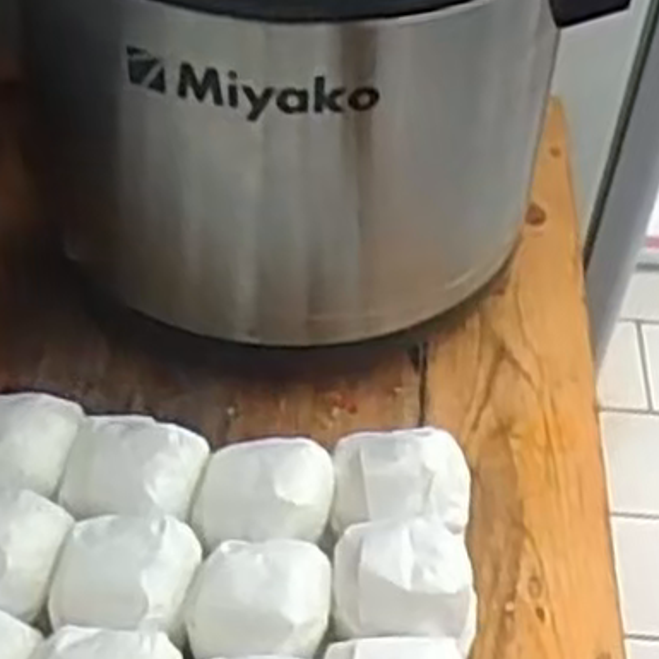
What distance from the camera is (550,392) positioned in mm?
898

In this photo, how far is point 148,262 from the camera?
810 mm

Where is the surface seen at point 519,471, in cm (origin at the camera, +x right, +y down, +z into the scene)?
(12.8, 9.6, 83.5)

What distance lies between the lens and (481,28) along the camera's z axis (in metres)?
0.722

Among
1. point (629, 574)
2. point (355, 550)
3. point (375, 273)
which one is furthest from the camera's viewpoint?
point (629, 574)

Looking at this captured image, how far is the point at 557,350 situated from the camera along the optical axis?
92.9 centimetres

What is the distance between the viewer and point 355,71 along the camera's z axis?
0.700 metres

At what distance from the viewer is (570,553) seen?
0.808 metres

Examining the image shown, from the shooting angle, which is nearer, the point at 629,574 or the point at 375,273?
the point at 375,273

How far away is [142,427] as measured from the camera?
0.756 meters

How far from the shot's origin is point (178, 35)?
0.700 meters

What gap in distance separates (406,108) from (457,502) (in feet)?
0.770

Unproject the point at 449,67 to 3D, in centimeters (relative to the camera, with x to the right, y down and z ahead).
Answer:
(6.9, -15.0, 73.0)

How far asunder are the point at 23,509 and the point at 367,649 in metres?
0.208

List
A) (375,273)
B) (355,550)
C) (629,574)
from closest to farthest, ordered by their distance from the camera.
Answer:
(355,550) < (375,273) < (629,574)

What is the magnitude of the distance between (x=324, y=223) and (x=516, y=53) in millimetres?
156

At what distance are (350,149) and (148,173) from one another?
12.5 cm

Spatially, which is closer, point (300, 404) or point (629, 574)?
point (300, 404)

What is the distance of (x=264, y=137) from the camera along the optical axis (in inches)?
29.15

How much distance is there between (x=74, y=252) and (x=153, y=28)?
22.4 cm

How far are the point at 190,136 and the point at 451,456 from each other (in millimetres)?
245

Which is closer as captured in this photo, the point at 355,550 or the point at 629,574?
the point at 355,550

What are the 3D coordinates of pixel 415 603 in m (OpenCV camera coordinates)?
(0.047, 0.151, 0.680)
